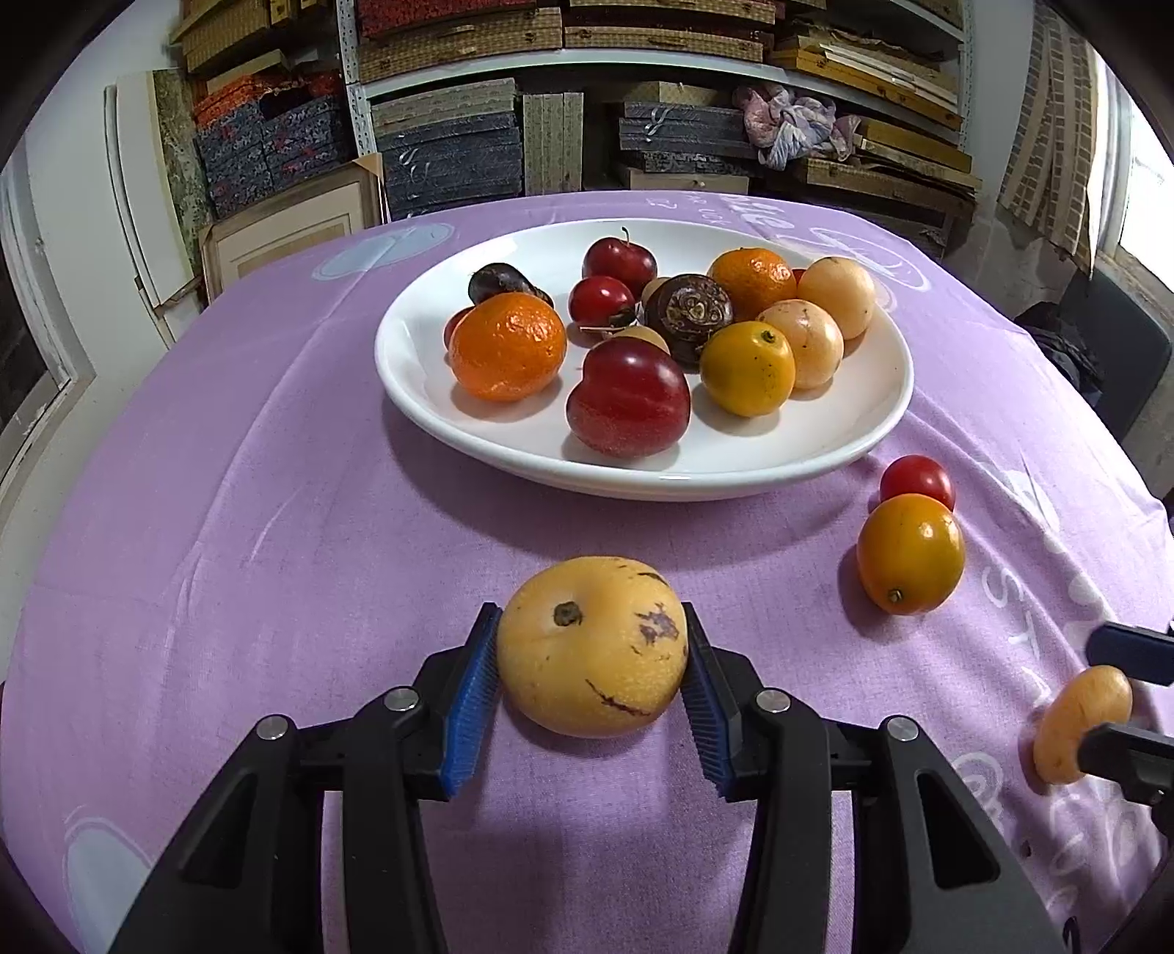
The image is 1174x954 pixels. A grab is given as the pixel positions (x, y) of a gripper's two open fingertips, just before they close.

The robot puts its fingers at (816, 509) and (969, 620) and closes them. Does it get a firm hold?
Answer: Yes

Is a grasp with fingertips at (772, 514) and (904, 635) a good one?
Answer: No

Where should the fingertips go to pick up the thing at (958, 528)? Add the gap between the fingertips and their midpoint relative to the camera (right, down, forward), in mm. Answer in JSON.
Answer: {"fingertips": [[834, 515], [949, 638]], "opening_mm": 62, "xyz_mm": [103, 26, 125]}

